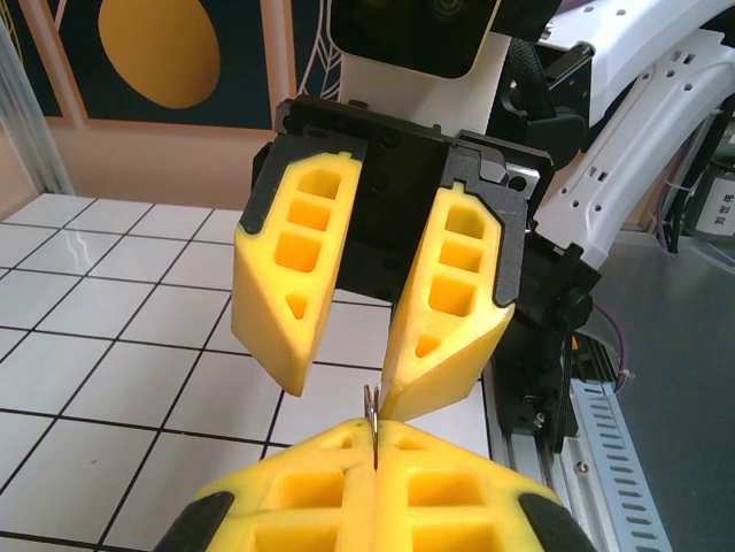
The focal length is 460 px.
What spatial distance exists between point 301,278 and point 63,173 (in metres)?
0.879

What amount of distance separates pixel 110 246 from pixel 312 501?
26.34 inches

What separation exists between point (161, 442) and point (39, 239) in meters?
0.424

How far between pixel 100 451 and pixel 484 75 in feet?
1.406

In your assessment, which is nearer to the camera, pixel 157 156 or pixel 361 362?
pixel 361 362

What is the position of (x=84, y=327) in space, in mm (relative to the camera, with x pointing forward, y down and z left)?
(512, 55, 319)

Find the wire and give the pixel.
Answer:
(374, 422)

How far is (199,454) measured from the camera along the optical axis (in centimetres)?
39.5

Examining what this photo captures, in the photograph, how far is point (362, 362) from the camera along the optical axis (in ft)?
1.585

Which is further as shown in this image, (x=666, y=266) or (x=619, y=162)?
(x=666, y=266)

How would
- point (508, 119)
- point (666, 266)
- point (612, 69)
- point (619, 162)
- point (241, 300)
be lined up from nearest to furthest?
point (241, 300)
point (508, 119)
point (612, 69)
point (619, 162)
point (666, 266)

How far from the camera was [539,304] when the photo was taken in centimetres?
39.3

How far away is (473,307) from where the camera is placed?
0.110 metres

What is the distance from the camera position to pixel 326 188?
0.128 meters

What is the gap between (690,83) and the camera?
34.5 cm

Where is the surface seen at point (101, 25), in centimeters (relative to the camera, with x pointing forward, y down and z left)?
(64.5, -36.2, 37.8)

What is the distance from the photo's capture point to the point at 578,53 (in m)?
0.255

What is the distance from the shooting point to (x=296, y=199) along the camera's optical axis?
0.118 meters
